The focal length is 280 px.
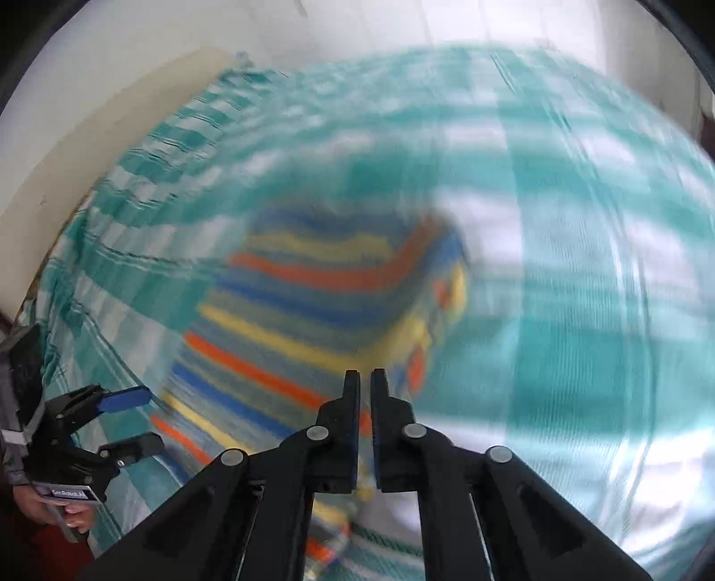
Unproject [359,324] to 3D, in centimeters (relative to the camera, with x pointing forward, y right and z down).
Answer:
(18.1, -0.1, 1.1)

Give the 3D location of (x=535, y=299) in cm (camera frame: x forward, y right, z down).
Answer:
(14.4, 10.5, -0.5)

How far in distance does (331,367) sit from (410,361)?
0.050m

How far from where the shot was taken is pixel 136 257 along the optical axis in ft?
1.391

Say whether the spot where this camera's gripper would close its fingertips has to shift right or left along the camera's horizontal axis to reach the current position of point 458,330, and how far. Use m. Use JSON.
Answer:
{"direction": "right", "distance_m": 0.056}

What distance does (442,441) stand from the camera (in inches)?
2.68

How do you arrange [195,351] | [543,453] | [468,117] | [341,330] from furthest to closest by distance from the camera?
[468,117] → [195,351] → [341,330] → [543,453]

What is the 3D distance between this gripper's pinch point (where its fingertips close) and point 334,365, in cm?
4.6

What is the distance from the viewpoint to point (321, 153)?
0.344 meters

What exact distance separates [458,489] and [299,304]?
177 mm

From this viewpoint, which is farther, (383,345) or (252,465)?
(383,345)

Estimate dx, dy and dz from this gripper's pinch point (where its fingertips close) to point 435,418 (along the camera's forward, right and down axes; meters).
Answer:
(0.005, 0.038, 0.022)

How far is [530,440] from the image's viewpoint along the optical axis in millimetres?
109

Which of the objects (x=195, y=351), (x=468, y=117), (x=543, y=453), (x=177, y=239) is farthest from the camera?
(x=177, y=239)

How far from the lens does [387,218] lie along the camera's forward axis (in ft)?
0.732

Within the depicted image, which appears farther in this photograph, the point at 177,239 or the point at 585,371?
the point at 177,239

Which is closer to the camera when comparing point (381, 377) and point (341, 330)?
point (381, 377)

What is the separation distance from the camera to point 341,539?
11.1 centimetres

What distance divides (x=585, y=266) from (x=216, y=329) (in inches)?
11.78

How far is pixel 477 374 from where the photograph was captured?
0.138 metres

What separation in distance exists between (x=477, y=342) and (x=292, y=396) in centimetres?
12.0

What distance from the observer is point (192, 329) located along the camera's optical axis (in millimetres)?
238

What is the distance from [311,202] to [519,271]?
0.218 metres

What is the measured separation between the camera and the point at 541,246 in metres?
0.158

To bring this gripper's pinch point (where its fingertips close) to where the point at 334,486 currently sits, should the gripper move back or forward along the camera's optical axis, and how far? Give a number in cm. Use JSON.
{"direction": "back", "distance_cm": 6.5}

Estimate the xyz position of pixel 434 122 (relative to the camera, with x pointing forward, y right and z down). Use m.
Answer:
(0.303, 0.098, -0.251)

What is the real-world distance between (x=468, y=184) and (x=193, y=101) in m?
1.314
